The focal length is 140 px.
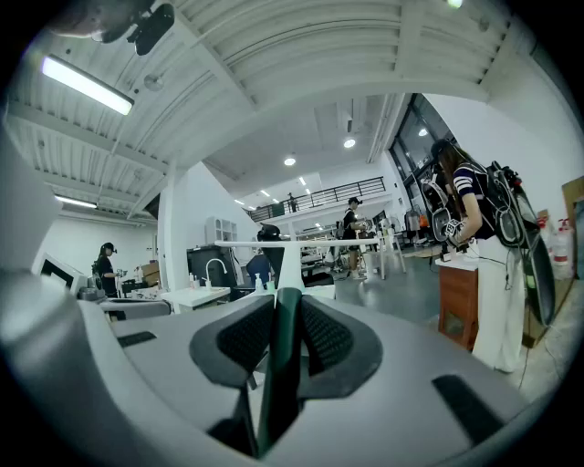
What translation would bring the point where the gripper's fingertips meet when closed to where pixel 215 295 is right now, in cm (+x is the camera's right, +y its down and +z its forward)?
(-68.8, 55.9, 101.3)

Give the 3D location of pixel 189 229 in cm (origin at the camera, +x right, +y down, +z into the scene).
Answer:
(-209.4, -1.7, 247.9)

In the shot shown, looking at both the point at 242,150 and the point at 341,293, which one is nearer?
the point at 341,293

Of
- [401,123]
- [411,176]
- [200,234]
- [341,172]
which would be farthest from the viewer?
[341,172]

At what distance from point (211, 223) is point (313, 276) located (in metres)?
2.739

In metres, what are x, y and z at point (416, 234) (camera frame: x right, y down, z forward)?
(4.710, 0.175, 4.105)

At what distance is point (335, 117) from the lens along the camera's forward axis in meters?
3.848

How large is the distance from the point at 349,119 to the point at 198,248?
5.345 m

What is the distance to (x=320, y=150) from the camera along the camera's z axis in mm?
5425

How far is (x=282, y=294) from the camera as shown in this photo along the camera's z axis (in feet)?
0.346

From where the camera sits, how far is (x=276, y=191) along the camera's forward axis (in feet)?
23.222

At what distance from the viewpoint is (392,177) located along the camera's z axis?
480.7cm

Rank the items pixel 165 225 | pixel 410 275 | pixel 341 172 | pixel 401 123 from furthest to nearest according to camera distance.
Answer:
pixel 341 172 → pixel 401 123 → pixel 410 275 → pixel 165 225

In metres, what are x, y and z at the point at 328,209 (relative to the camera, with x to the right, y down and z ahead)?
(1.722, -0.965, 6.190)

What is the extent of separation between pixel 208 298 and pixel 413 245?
6366mm

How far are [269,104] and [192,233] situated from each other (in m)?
2.702

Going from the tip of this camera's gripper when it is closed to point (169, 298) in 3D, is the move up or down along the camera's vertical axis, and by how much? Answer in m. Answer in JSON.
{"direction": "down", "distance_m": 0.620}

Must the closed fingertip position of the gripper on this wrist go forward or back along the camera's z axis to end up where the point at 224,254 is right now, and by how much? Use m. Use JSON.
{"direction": "forward", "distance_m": 1.703}

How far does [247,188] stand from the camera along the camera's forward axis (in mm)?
6781

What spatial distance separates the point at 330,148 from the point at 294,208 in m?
3.246

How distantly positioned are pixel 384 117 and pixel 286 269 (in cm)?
579.9

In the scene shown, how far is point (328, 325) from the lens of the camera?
2.75 inches

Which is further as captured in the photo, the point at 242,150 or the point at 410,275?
the point at 242,150

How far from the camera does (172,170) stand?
170.5 cm

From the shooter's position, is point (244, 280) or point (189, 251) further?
point (244, 280)

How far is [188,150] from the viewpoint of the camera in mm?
1584

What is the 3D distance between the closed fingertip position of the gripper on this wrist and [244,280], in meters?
2.357
